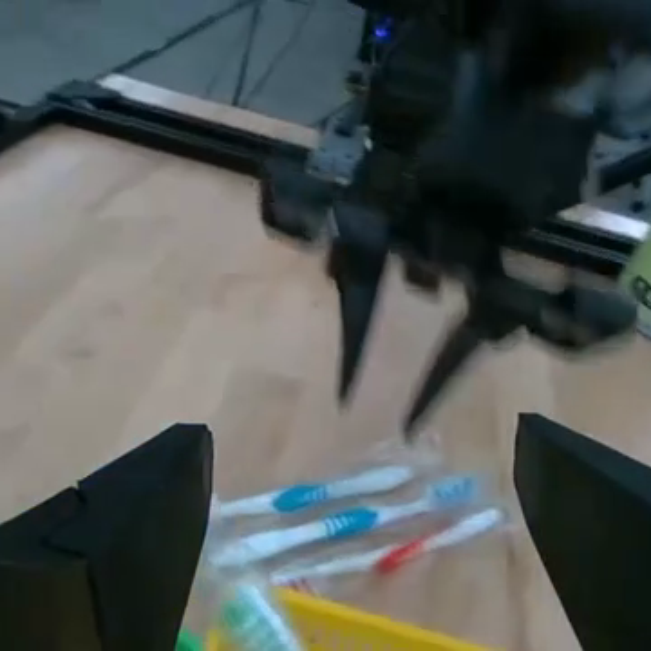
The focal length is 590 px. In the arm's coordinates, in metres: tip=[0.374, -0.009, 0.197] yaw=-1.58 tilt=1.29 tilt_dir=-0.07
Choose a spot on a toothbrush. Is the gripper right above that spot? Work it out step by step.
Toothbrush: at (451, 490)
Where the gripper would land: below the picture
Offset right in the picture ~ 0.116 m
Offset up in the picture ~ 0.150 m
Picture right, in the arm's axes = (cos(yaw), sin(yaw)) = (cos(-1.58), sin(-1.58)) = (-0.009, -1.000)
Picture up, in the arm's axes = (-sin(yaw), cos(yaw)) = (1.000, -0.009)
Move = offset right * picture right + offset up * picture up = 0.116 * (-0.009, -1.000) + 0.150 * (1.000, -0.009) = (0.149, -0.117) m
Target = tip + move = (0.374, -0.009) + (0.149, -0.117) = (0.523, -0.126) m
Distance to move = sqrt(0.149**2 + (-0.117)**2) = 0.189 m
Lined up (within 0.02 m)? 0.189 >= 0.02, so no
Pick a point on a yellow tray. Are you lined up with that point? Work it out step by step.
Yellow tray: at (326, 622)
Where the gripper would land: below the picture
Offset right in the picture ~ 0.028 m
Offset up in the picture ~ 0.041 m
Picture right, in the arm's axes = (cos(yaw), sin(yaw)) = (cos(-1.58), sin(-1.58)) = (-0.009, -1.000)
Picture up, in the arm's axes = (-sin(yaw), cos(yaw)) = (1.000, -0.009)
Move = offset right * picture right + offset up * picture up = 0.028 * (-0.009, -1.000) + 0.041 * (1.000, -0.009) = (0.041, -0.028) m
Target = tip + move = (0.374, -0.009) + (0.041, -0.028) = (0.415, -0.037) m
Distance to move = sqrt(0.041**2 + (-0.028)**2) = 0.050 m
Lined up (within 0.02 m)? 0.050 >= 0.02, so no
